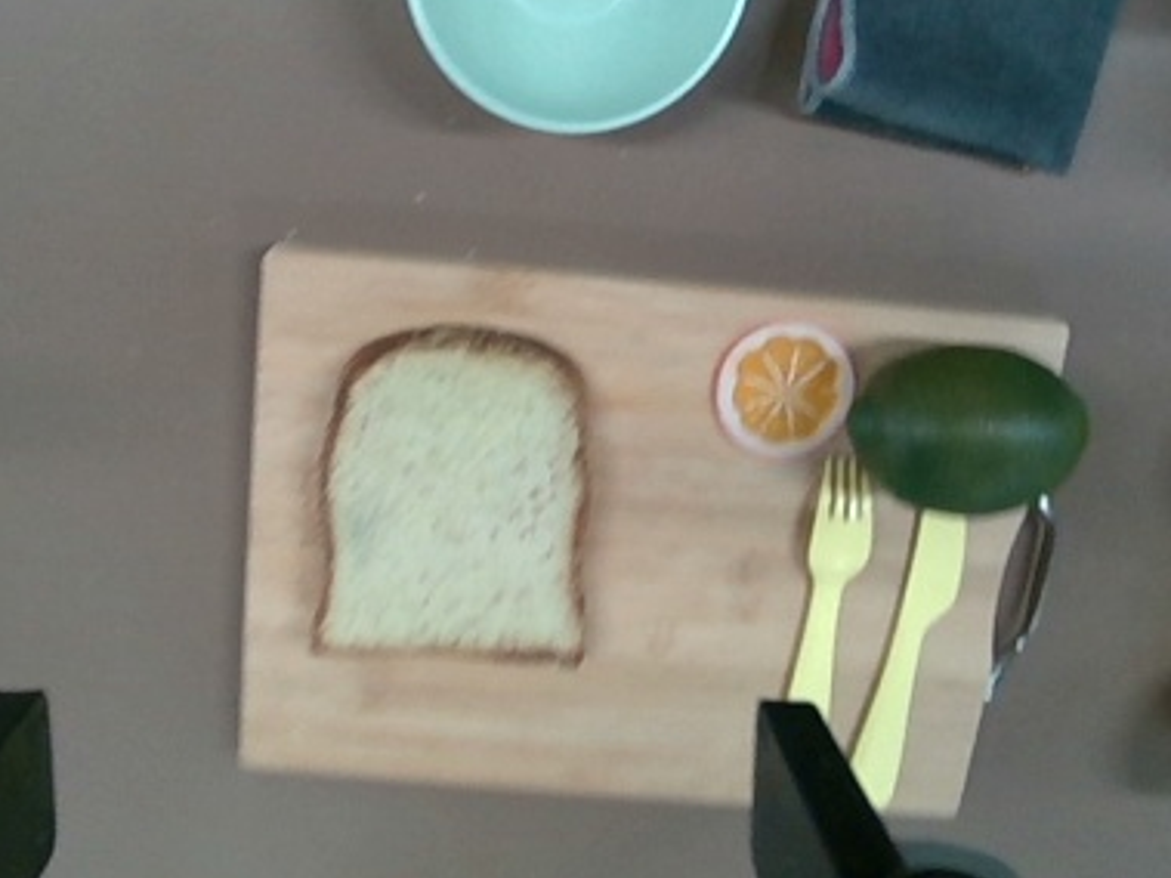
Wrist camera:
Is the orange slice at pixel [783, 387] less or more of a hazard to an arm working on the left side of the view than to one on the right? less
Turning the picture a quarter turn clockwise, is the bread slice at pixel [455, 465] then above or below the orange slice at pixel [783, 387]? above
